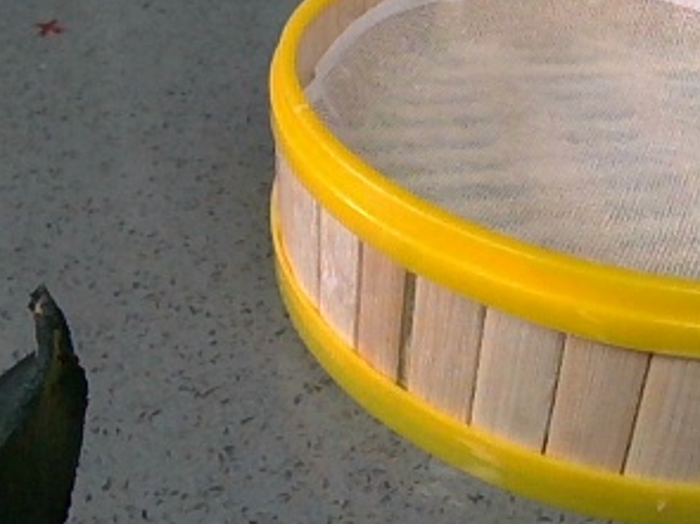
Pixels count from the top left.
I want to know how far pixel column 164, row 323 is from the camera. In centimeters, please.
I'd estimate 26.6 centimeters.
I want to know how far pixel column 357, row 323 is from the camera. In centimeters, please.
I'd estimate 23.0 centimeters.
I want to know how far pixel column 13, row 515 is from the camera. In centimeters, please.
I'd estimate 8.6 centimeters.
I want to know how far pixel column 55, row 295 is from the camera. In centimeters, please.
I'd estimate 27.6 centimeters.
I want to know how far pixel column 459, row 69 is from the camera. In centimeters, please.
I'd estimate 33.3 centimeters.
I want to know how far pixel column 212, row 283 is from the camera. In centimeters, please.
I'd estimate 28.1 centimeters.
